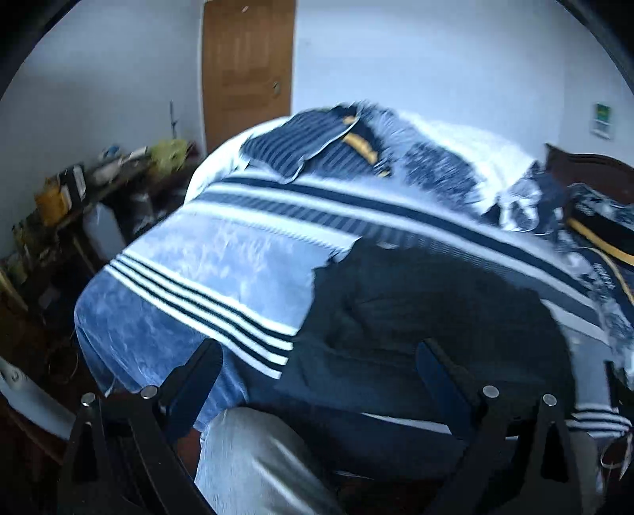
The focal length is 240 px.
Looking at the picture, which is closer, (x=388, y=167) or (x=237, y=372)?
(x=237, y=372)

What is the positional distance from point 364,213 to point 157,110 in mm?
1959

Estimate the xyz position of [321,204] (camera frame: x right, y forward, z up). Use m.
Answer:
(0.012, 0.730, 0.213)

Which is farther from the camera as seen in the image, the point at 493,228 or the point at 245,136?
the point at 245,136

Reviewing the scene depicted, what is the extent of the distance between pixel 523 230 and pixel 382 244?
28.01 inches

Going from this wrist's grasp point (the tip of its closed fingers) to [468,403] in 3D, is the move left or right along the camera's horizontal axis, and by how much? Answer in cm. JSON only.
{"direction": "right", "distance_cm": 5.5}

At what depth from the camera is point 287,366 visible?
289mm

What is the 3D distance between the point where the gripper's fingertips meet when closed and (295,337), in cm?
18.6

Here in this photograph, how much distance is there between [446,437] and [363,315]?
0.211 m

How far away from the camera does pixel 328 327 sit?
313mm

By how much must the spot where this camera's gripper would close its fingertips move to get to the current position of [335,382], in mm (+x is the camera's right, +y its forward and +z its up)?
(21, 142, -96)

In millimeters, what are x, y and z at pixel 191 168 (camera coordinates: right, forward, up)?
(-905, 1463, 752)

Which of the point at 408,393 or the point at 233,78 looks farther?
the point at 233,78

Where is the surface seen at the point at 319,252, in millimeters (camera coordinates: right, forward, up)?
(5, 541, 45)

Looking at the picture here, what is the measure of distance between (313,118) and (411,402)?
1078 millimetres

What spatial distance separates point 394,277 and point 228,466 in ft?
1.147

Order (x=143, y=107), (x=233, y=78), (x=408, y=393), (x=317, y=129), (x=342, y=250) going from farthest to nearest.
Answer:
(x=233, y=78) > (x=143, y=107) > (x=317, y=129) > (x=342, y=250) > (x=408, y=393)

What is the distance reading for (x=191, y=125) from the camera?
73.52 inches

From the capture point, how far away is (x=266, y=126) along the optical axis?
0.969 meters

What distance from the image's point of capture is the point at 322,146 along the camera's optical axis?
0.881m

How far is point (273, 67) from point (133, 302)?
2.148 m

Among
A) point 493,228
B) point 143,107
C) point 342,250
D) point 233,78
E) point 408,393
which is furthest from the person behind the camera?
point 233,78

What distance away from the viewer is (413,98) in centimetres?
143.9

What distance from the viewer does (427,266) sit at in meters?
0.392

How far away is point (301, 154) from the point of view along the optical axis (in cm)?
85.9

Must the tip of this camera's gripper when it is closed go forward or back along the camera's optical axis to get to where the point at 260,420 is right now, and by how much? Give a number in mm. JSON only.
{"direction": "forward", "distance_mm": 104}

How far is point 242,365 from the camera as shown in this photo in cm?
32.5
